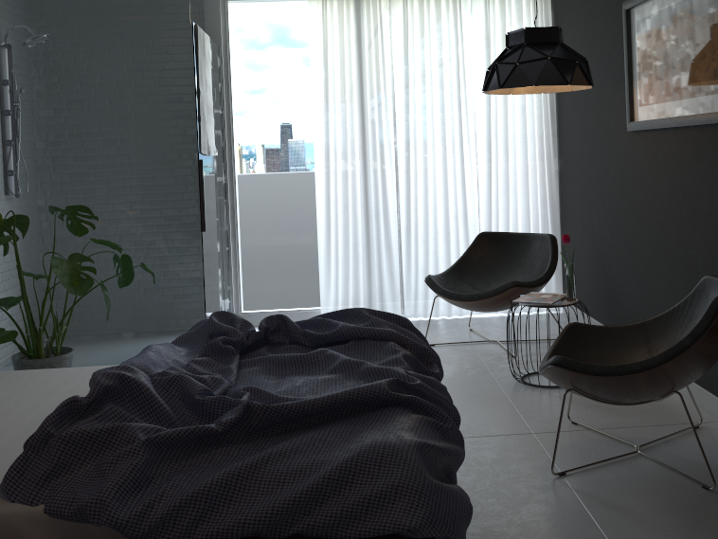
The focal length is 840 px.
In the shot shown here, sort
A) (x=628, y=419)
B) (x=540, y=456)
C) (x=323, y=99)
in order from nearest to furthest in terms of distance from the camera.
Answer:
(x=540, y=456) → (x=628, y=419) → (x=323, y=99)

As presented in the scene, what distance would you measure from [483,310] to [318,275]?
1.63 m

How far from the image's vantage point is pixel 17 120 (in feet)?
16.4

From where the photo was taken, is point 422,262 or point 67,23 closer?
point 67,23

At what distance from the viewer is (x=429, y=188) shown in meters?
6.27

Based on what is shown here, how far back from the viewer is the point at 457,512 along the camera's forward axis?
7.01ft

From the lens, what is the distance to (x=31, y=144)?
16.5 feet

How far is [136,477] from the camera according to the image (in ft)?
6.98

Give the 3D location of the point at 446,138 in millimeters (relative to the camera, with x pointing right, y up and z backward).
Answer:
(659, 981, -6213)

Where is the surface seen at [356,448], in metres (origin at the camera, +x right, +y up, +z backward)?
(0.00, -0.45, -2.17)

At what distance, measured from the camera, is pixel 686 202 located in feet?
13.0

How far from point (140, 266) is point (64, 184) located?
0.78 m

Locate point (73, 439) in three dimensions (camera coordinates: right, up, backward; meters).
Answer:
(-0.72, -0.42, -2.20)

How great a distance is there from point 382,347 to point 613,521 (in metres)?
0.96

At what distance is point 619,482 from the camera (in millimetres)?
3174

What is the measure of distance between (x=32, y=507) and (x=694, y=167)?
3.09 metres

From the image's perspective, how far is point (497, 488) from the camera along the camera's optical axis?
3189mm

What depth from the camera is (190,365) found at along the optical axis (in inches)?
117

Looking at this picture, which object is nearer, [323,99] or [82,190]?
[82,190]

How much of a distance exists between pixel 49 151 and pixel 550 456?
339 cm

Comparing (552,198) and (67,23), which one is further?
(552,198)

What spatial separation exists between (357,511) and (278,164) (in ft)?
14.8

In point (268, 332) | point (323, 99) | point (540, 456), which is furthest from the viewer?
point (323, 99)
